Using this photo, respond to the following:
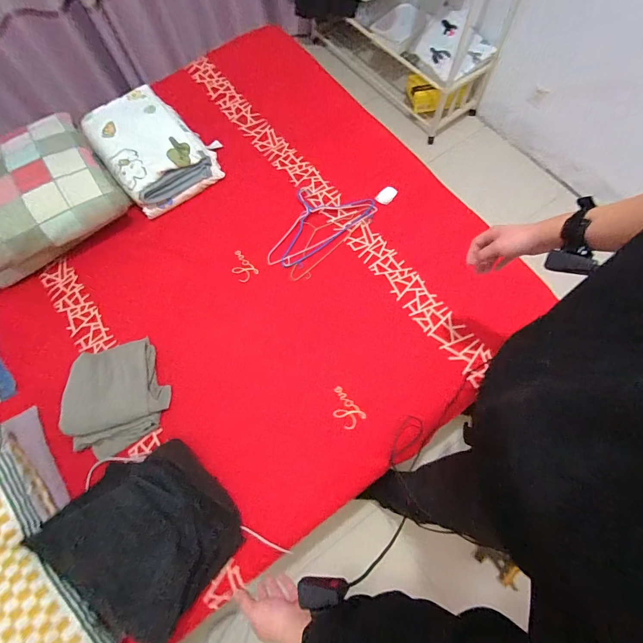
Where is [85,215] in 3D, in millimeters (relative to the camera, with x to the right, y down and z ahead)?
(-809, -362, 1126)

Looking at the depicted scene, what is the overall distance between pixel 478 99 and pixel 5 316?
8.577 ft

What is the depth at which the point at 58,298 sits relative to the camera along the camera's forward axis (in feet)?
3.888

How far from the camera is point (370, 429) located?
986 mm

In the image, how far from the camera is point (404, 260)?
1.178m

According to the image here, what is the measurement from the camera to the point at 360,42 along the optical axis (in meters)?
2.173

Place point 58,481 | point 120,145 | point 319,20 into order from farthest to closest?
point 319,20 > point 120,145 > point 58,481

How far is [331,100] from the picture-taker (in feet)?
4.584

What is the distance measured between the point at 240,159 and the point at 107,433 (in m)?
1.121

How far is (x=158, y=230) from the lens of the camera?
1.244 m

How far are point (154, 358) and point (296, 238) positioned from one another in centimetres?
64.6

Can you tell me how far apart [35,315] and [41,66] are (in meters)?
1.402

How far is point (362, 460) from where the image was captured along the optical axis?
3.174 ft

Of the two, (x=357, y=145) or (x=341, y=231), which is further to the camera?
(x=357, y=145)

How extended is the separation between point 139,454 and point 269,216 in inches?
36.57

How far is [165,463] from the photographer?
0.902 meters

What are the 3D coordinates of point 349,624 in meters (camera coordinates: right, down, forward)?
(0.034, 0.375, 0.408)

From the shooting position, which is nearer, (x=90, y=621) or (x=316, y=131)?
(x=90, y=621)

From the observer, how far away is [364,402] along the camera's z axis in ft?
3.347

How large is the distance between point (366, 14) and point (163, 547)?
108.93 inches

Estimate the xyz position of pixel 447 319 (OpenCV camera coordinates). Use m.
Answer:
(0.418, -0.005, 1.094)

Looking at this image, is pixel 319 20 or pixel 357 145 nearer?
pixel 357 145

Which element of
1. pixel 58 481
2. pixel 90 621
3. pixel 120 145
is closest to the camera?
pixel 90 621
